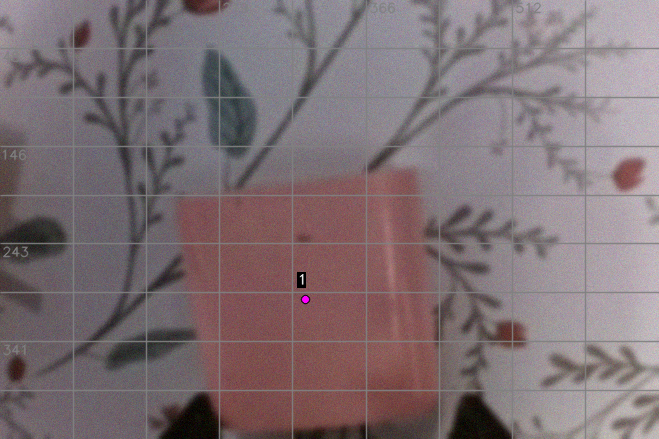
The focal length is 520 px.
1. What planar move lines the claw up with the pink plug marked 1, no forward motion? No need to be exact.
left 5 mm and up 33 mm
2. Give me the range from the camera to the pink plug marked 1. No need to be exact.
79 mm
